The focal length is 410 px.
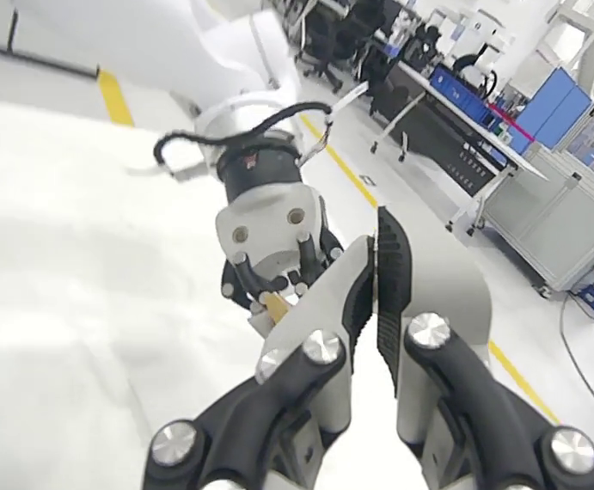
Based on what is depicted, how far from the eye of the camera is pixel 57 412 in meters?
0.345

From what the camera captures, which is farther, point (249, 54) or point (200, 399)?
point (200, 399)

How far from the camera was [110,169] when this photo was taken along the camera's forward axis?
0.592m

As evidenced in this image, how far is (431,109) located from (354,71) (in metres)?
2.444

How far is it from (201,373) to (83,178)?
31.4cm

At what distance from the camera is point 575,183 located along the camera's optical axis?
2.850 meters

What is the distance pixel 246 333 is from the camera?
481 mm

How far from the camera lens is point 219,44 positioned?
321 mm

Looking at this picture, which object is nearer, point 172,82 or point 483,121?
point 172,82

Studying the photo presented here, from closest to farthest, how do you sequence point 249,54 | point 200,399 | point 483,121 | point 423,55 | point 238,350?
point 249,54 < point 200,399 < point 238,350 < point 483,121 < point 423,55

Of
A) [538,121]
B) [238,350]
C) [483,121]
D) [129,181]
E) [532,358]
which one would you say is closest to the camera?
[238,350]

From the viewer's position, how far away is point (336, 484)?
384mm

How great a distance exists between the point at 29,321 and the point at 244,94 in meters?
0.283

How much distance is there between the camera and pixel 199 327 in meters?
0.460

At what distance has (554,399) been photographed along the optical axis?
6.690 ft

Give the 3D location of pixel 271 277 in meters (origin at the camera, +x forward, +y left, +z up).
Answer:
(0.290, 0.016, -0.022)

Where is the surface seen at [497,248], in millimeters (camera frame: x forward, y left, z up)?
(3417, -1799, -24)

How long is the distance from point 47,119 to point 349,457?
0.608 m

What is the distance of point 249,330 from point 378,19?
5.075m

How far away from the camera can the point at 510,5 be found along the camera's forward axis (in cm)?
554.1

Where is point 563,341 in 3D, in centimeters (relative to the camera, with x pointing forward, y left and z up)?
(261.5, -187.8, -68.5)

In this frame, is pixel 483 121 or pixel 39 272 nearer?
pixel 39 272

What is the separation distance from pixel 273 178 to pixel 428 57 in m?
5.010
